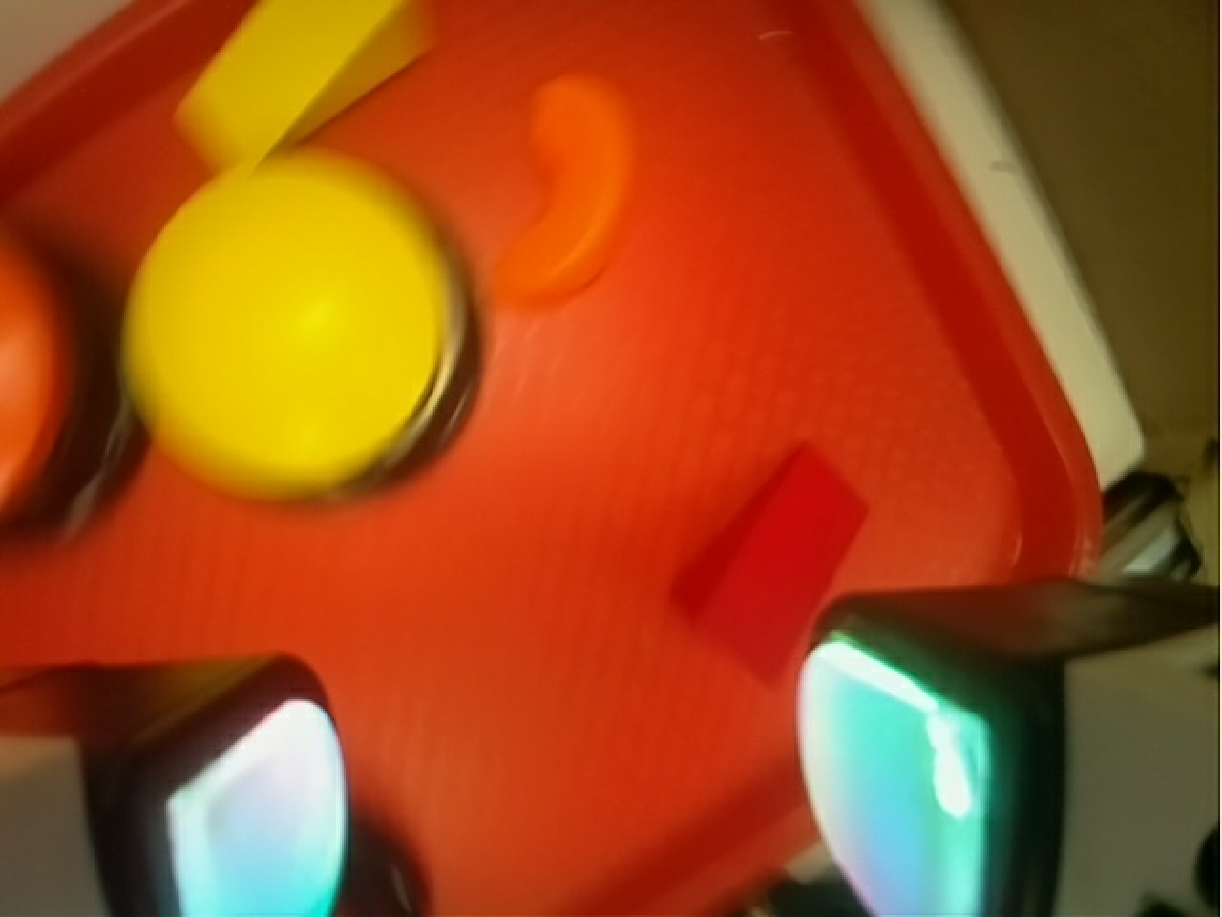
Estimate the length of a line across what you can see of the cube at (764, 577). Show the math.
True span ≈ 6.1 cm
Endpoints: (714, 641), (843, 480)
Span in the image = √((843 − 714)² + (641 − 480)²) = 206 px
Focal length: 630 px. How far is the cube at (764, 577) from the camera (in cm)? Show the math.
Depth = focal length × true span ÷ span in the image = 630 × 6.1 ÷ 206 = 18.7 cm
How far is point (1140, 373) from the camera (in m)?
0.200
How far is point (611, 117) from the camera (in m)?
0.169
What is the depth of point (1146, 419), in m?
0.206
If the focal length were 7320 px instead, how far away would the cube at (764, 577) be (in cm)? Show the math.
Depth = focal length × true span ÷ span in the image = 7320 × 6.1 ÷ 206 = 216.8 cm
